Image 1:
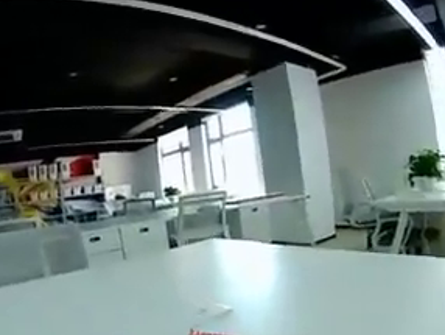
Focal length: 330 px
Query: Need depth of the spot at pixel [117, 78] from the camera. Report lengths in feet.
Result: 14.3
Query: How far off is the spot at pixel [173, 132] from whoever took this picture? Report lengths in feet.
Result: 18.8
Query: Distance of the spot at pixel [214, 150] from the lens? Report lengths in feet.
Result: 18.1
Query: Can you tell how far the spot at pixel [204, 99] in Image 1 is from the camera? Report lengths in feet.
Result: 17.9
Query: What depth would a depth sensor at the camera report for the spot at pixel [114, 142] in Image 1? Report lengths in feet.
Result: 20.3
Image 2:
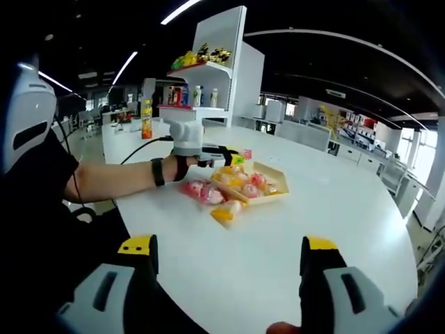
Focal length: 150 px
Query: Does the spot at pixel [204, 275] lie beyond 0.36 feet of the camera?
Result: yes
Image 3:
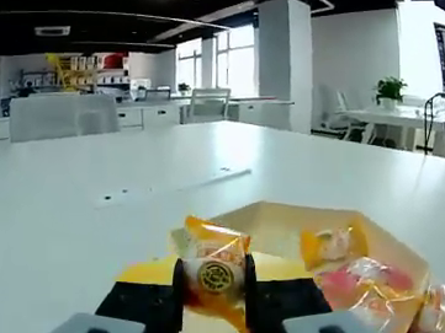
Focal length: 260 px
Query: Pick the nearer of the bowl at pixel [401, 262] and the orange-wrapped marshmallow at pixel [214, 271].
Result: orange-wrapped marshmallow
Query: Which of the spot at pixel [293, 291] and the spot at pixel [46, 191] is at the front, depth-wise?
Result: spot at pixel [293, 291]
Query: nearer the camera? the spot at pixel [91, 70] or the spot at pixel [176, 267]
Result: spot at pixel [176, 267]
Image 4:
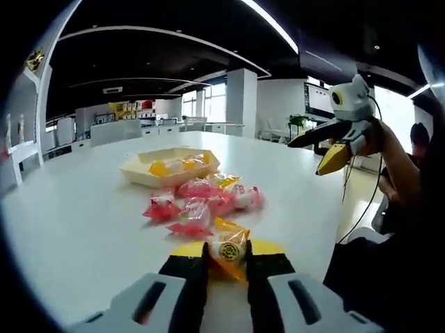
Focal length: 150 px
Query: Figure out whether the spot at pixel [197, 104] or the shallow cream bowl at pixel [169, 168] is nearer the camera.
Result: shallow cream bowl at pixel [169, 168]
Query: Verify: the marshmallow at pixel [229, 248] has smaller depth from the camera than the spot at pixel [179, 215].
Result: yes
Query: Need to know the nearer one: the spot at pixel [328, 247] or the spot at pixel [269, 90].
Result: spot at pixel [328, 247]
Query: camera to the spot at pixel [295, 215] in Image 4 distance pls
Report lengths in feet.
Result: 0.6
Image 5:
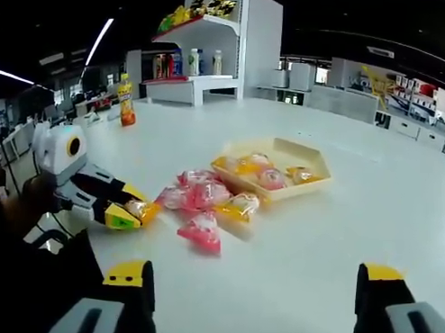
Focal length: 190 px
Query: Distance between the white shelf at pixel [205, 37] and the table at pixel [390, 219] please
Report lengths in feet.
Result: 4.6
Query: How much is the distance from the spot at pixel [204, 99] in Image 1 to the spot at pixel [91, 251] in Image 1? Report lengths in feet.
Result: 12.5
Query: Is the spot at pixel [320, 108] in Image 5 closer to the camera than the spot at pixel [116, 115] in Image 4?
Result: yes
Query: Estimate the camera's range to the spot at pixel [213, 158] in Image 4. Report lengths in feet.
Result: 1.0
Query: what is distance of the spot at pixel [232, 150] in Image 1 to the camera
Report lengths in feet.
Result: 17.7
